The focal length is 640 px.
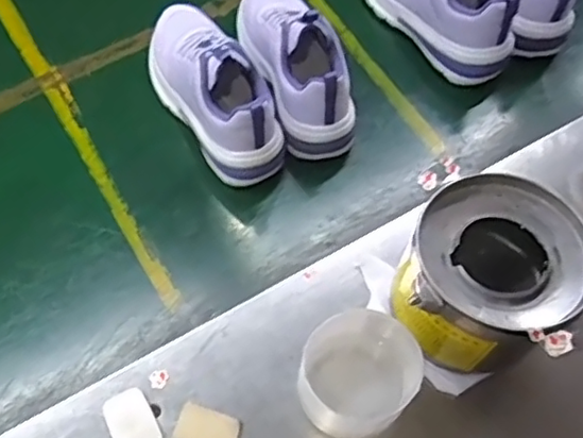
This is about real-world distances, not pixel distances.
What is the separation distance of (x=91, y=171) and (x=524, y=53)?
51.3 centimetres

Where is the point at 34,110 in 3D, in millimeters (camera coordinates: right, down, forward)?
(-301, -126, 743)

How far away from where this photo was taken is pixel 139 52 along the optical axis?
78.3 cm

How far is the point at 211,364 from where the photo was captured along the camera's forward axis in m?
0.562

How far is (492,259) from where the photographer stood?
58.9 centimetres

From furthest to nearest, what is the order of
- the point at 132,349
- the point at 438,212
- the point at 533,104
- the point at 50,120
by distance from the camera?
1. the point at 533,104
2. the point at 50,120
3. the point at 132,349
4. the point at 438,212

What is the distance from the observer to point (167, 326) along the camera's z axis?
0.615 metres

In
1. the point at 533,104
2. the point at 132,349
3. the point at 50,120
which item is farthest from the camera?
the point at 533,104

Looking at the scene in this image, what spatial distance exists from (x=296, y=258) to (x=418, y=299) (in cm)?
18.4

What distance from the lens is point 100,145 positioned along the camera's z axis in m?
0.722

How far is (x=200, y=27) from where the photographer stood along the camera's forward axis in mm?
739

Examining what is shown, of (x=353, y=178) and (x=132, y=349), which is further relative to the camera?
(x=353, y=178)

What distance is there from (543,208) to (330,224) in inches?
8.32

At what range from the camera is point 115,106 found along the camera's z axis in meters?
0.746

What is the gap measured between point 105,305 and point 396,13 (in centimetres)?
48.7

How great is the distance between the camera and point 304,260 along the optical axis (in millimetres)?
653

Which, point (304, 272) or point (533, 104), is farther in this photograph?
point (533, 104)

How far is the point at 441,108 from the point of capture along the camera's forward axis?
2.748 ft

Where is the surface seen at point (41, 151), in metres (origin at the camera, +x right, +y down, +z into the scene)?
(-0.284, -0.076, 0.717)

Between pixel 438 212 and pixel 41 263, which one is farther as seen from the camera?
pixel 41 263

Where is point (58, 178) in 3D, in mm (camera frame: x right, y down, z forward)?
(-259, -45, 701)

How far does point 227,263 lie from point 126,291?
10.7 centimetres

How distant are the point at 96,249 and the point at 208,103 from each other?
0.189 metres
